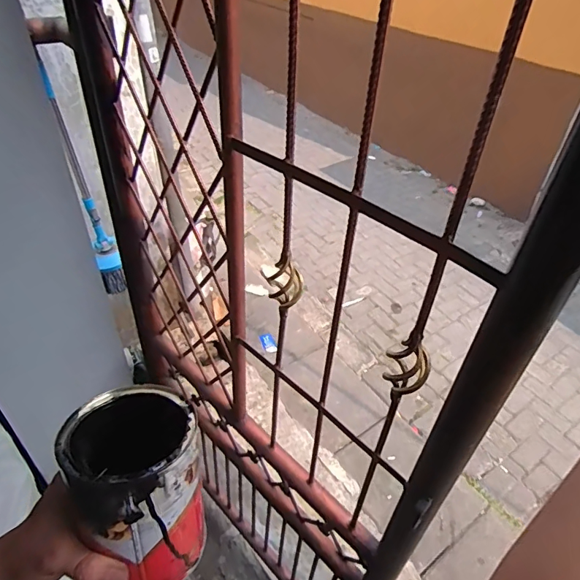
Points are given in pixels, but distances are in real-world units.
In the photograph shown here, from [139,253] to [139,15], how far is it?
1.16 m

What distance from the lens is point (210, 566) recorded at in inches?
59.54

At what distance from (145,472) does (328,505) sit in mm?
730

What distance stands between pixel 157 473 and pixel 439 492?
451 mm

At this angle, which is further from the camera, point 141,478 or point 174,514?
point 174,514

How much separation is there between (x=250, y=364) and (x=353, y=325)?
0.75 meters

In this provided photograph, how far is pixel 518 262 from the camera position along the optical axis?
381 millimetres

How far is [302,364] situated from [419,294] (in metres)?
0.93

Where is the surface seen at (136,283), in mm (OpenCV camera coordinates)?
(-397, -18, 1113)

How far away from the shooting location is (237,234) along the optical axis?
71.3 cm

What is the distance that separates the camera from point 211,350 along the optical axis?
281.7 cm

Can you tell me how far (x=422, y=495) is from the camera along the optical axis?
23.99 inches

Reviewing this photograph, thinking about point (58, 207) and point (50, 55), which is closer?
point (58, 207)

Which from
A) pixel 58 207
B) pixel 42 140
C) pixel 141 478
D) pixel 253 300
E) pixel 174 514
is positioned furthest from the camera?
pixel 253 300

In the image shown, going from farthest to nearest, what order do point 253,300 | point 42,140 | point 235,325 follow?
1. point 253,300
2. point 42,140
3. point 235,325

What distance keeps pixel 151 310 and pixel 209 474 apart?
815 mm

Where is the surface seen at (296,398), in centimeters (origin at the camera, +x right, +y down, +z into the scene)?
(3.7, 56.9, 227.0)

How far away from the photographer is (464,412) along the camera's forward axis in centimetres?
51.3

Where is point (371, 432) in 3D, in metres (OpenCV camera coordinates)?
(0.432, 0.751, 2.290)

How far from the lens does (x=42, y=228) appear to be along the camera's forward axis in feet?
3.68

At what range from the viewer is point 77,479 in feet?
0.96

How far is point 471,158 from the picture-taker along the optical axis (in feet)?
1.24
